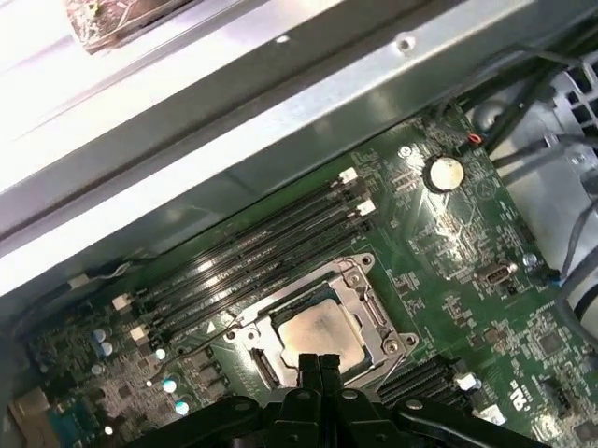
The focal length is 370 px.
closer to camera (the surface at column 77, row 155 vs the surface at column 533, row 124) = surface at column 77, row 155
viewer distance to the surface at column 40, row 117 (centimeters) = 25
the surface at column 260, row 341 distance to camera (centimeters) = 22
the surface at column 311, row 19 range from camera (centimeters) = 8
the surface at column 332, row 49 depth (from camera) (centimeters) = 8
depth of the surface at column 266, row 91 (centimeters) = 8
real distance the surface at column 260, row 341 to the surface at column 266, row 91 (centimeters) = 17
